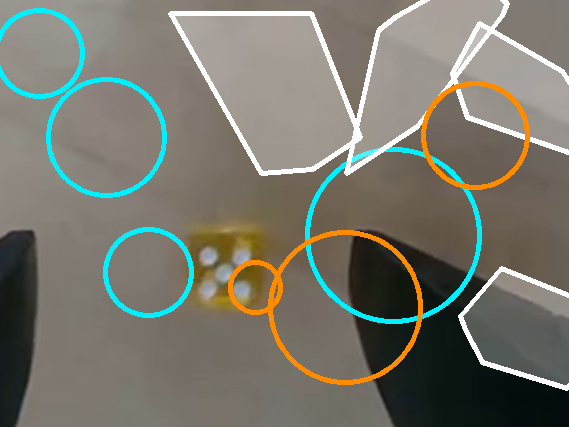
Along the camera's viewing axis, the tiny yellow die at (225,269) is 0.137 metres out.
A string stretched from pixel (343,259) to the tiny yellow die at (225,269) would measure 0.023 metres.
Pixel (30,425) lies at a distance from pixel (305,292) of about 0.063 metres.
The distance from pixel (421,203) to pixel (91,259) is 0.065 metres.
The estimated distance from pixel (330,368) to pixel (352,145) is 0.044 metres.
